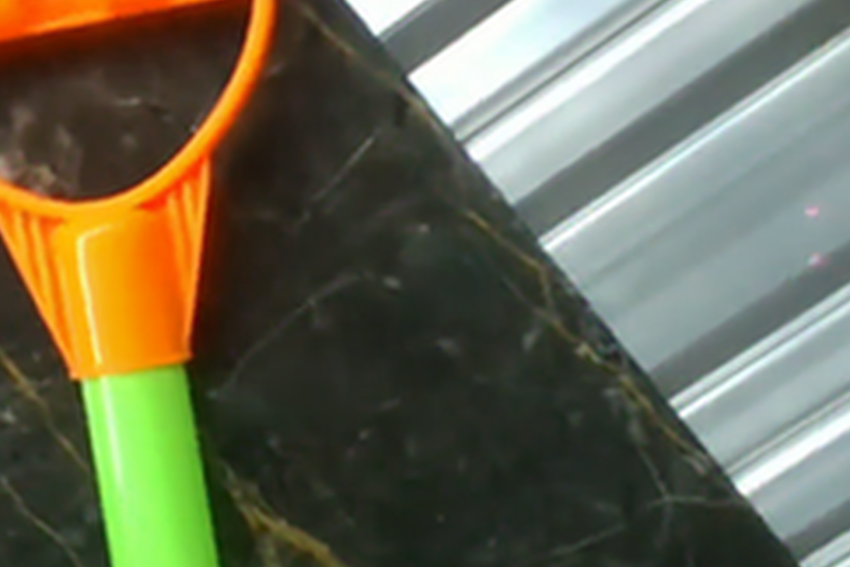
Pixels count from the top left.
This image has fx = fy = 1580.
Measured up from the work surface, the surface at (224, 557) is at 0 cm.
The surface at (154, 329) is 2 cm above the work surface.
